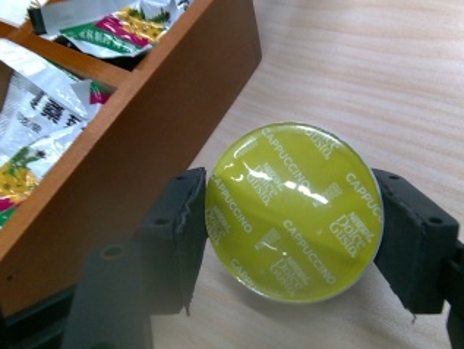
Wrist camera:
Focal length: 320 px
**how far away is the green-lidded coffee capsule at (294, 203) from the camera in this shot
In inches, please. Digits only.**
3.3

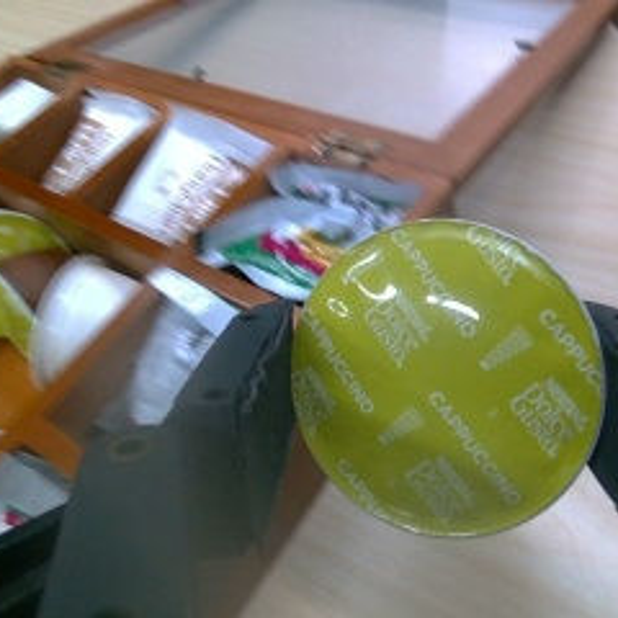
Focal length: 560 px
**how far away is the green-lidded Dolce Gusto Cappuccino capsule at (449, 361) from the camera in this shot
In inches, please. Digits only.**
3.3

